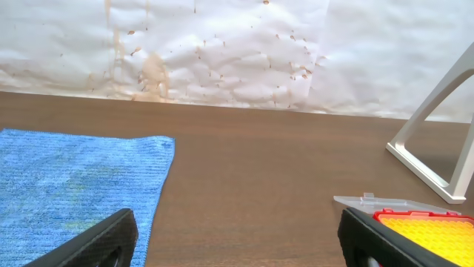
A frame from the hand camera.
Question: To center the tip box at (422, 227) on the gripper's axis, what sideways and vertical motion is required?
a. right by 20.1 cm, then up by 13.3 cm b. right by 20.1 cm, then down by 13.3 cm c. left by 20.1 cm, then down by 13.3 cm d. left by 20.1 cm, then up by 13.3 cm
Answer: b.

Question: Relative to the hand, does the cloth at (67, 185) fall on the left or right?
a. right b. left
Answer: b.

Question: Compute the distance along the gripper's forward axis from the finger tips to the cloth at (67, 185).
a. 6.5 cm b. 10.7 cm c. 17.6 cm
Answer: c.

